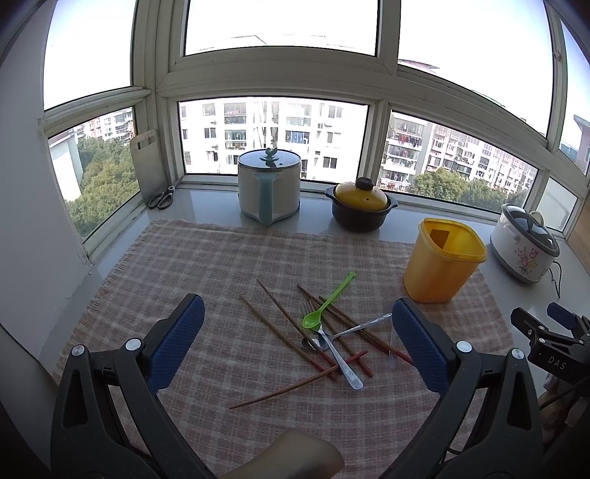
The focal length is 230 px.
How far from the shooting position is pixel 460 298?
0.399m

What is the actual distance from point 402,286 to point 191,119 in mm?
804

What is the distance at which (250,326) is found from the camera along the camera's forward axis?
0.349 m

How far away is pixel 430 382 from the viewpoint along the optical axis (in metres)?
0.065

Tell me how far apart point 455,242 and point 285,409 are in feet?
1.484

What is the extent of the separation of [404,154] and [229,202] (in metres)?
0.586

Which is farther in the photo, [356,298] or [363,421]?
[356,298]

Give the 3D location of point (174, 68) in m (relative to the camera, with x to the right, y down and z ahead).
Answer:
(-0.377, -0.511, 0.495)

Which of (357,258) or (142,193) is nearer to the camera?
(357,258)

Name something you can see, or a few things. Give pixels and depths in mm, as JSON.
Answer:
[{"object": "yellow-lidded dark casserole", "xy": [361, 206], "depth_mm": 532}, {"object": "yellow plastic container", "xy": [443, 258], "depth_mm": 311}, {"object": "cutting board", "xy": [148, 162], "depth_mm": 602}, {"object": "green plastic spoon", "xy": [325, 306], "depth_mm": 378}, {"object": "white-blue pot", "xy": [269, 184], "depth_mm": 496}, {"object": "metal spoon", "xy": [354, 328], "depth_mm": 343}]

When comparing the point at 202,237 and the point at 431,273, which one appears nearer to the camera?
the point at 431,273

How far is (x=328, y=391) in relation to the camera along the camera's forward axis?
0.870 feet

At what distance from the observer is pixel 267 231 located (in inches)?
21.90

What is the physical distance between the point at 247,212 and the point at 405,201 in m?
0.531

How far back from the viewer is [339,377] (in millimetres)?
282

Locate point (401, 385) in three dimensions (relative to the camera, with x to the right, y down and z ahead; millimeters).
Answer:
(163, 236, 264)

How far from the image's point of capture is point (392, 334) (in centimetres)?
34.1

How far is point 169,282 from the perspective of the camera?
40.2cm
